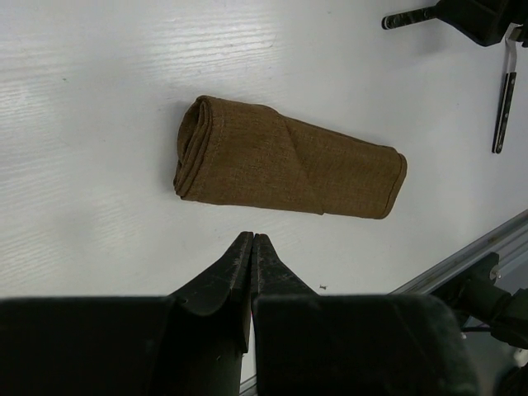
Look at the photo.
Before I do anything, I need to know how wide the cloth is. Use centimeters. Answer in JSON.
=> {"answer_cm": 8}
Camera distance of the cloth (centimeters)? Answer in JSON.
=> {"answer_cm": 26}
